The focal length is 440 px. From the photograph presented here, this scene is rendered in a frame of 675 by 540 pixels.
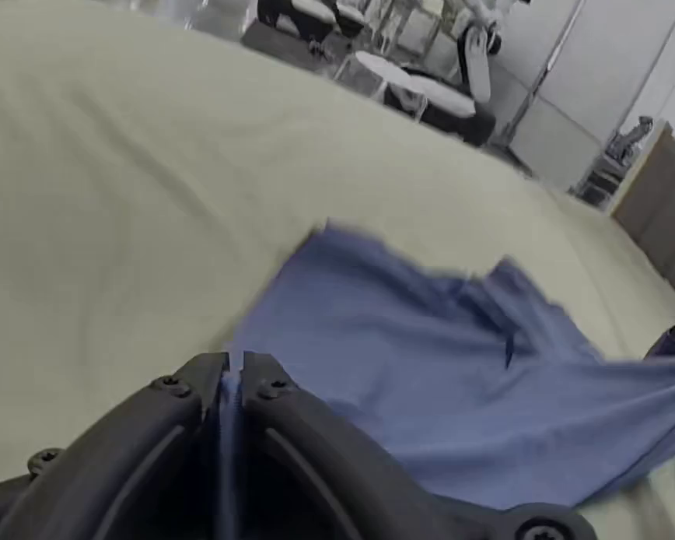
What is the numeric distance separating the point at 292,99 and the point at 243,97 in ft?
0.411

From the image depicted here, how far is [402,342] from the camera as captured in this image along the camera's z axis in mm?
373

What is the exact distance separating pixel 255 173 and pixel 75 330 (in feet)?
0.965

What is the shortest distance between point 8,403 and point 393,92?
1534 mm

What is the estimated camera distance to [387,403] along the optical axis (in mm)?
281

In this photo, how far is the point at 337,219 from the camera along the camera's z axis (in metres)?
0.490

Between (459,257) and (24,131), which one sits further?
(459,257)

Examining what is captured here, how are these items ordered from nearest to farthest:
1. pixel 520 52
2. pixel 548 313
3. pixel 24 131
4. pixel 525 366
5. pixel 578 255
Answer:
pixel 24 131 → pixel 525 366 → pixel 548 313 → pixel 578 255 → pixel 520 52

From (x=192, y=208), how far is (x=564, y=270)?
2.139ft

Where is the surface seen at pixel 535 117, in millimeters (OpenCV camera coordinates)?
(1666, -1135, 3289)

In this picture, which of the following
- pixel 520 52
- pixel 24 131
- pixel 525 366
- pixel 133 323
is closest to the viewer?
pixel 133 323

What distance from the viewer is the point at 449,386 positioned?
1.093ft

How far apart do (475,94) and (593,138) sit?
93.2 centimetres

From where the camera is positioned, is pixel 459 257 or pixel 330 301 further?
pixel 459 257

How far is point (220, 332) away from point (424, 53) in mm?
5274

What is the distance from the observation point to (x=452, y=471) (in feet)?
0.856

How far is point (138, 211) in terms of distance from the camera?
13.35 inches

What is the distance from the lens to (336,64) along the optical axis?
10.768ft

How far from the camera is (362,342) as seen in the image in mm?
350

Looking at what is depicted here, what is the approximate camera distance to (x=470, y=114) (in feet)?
8.344

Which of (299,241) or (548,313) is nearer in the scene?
(299,241)

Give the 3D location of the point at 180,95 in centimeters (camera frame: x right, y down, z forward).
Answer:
(-21.2, -23.7, 54.3)

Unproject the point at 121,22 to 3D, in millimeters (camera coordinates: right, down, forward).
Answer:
(-401, -466, 672)
